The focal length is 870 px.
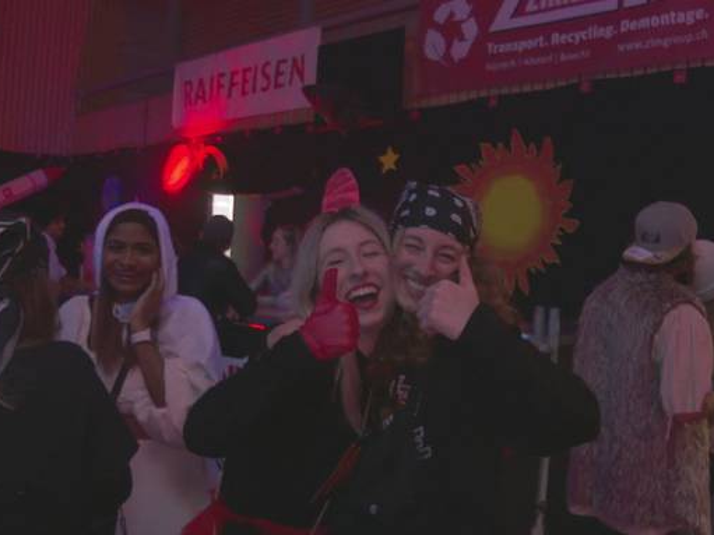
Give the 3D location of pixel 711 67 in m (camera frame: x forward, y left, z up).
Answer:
(5.06, -2.03, 1.14)

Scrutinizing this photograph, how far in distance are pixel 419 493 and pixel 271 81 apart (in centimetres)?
704

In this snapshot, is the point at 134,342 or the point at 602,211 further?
the point at 602,211

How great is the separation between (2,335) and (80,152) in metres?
10.4

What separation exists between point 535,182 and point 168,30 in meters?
6.69

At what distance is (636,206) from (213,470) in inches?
132

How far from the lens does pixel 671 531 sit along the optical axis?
12.2 ft

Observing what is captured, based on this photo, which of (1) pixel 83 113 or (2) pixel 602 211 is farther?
(1) pixel 83 113

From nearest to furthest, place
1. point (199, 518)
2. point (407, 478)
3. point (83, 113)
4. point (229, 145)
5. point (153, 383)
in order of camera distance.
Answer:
point (407, 478) < point (199, 518) < point (153, 383) < point (229, 145) < point (83, 113)

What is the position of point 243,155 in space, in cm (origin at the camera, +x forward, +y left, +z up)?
(848, 111, 110)

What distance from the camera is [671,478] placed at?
365cm

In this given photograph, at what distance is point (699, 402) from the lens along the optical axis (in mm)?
3554

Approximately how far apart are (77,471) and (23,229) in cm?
59

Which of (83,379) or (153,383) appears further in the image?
(153,383)

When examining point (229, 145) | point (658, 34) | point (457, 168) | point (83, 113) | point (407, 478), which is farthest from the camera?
point (83, 113)

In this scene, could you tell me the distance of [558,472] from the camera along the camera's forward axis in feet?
16.1

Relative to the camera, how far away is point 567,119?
5.71 m

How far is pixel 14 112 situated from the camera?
11.4m

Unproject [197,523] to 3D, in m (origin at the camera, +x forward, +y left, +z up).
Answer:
(2.04, 0.38, -0.60)

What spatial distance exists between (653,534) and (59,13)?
1067 cm

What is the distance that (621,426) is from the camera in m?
3.77

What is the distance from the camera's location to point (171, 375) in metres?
2.78

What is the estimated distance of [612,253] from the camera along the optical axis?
542cm
